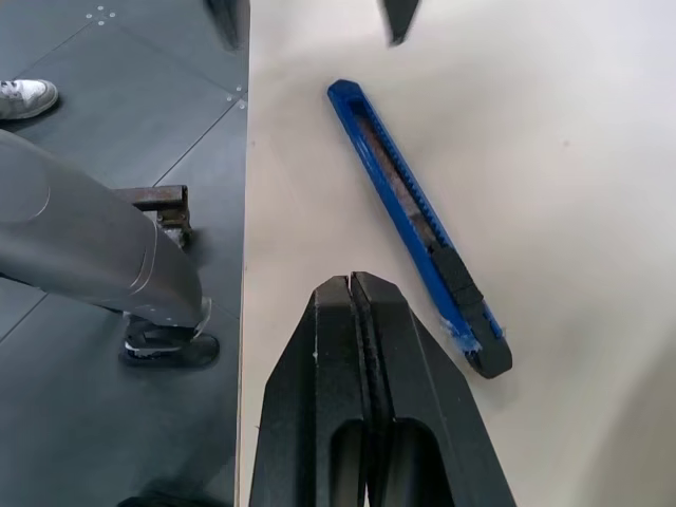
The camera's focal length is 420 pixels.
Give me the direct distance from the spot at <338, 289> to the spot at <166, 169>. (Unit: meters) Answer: 0.960 m
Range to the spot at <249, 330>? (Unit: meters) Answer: 0.127 m
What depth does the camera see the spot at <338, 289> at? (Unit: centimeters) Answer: 8.7 cm
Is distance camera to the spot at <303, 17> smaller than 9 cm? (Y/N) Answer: N
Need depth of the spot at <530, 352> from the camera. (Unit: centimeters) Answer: 13.1 cm
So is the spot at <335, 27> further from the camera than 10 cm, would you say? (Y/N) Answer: Y
